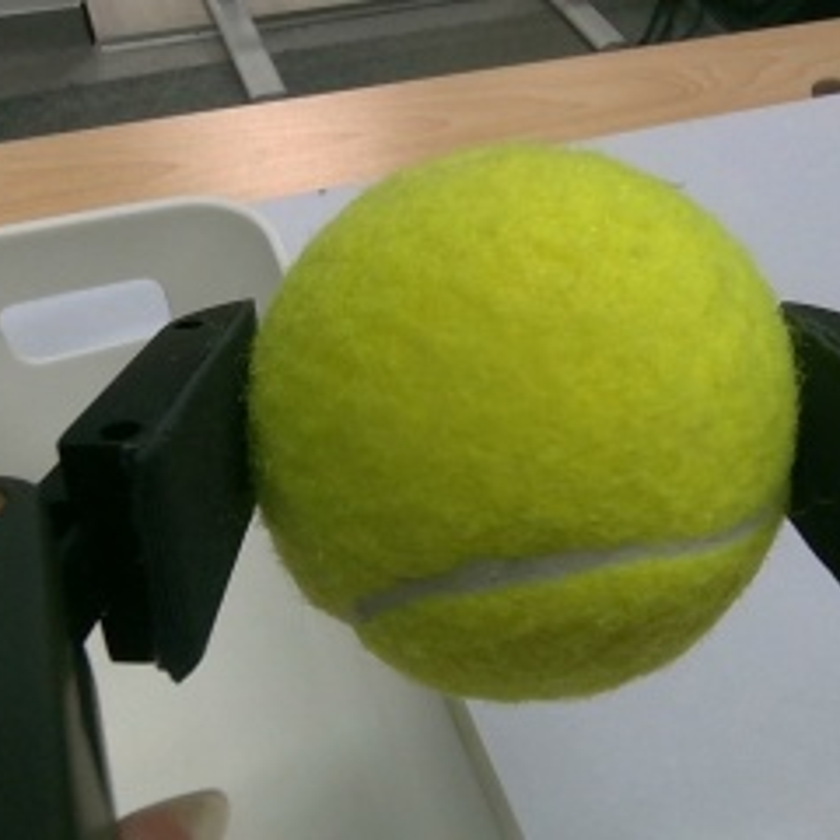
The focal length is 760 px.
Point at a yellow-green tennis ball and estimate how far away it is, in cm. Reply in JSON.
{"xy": [523, 379], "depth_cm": 7.6}
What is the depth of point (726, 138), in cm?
40.0
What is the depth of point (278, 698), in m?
0.21
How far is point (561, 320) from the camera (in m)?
0.08
